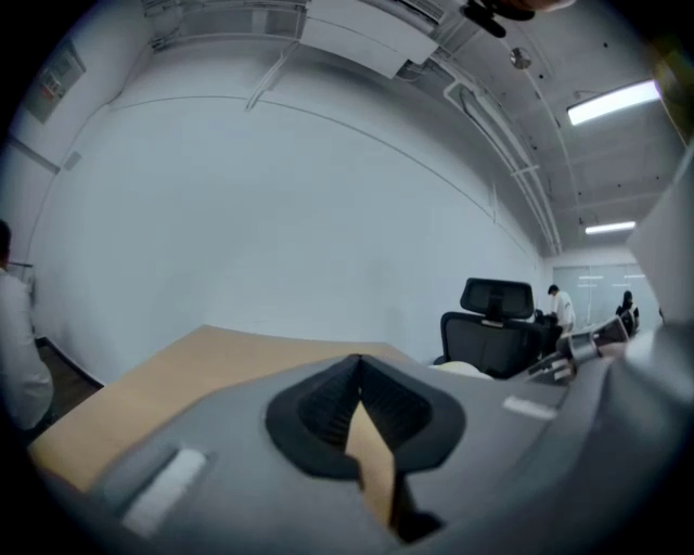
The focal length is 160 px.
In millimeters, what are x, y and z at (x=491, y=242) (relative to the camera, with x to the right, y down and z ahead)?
(1678, -402, 1575)

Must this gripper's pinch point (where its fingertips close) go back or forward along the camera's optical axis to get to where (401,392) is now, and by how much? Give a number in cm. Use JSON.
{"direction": "back", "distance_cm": 4.2}

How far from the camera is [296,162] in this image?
0.788m

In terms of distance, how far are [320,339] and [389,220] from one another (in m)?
0.813

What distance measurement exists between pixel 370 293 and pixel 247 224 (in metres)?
0.726

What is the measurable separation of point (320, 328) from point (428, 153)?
1.718m

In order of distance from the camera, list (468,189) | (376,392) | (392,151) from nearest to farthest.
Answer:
(376,392)
(392,151)
(468,189)

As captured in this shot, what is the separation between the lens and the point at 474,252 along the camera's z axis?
4.539 ft

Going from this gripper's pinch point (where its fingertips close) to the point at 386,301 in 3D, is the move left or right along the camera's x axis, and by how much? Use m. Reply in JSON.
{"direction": "right", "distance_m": 0.204}

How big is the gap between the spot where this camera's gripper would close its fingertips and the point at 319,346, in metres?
0.674

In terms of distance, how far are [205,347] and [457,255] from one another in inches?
66.48

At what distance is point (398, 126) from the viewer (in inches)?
43.69

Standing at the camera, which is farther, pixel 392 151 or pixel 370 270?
pixel 392 151

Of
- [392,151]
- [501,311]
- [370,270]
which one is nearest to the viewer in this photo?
[501,311]

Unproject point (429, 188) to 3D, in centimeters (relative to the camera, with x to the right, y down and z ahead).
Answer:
(65.4, -72.8, 118.0)

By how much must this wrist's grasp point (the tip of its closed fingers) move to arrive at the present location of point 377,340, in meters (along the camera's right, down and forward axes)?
(0.151, 0.328, 0.803)

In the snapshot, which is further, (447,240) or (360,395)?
(447,240)

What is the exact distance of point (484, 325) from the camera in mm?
602

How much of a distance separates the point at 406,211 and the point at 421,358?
1039mm

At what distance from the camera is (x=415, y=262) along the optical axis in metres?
1.056

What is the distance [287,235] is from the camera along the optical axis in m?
0.759

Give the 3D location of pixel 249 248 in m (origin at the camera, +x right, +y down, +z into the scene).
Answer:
(-0.471, -0.127, 0.689)

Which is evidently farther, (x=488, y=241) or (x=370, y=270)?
(x=488, y=241)

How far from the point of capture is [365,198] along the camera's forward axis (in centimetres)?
93.8

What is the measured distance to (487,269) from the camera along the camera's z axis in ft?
4.879

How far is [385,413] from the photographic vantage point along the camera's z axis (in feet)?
0.251

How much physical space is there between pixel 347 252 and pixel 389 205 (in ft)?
1.471
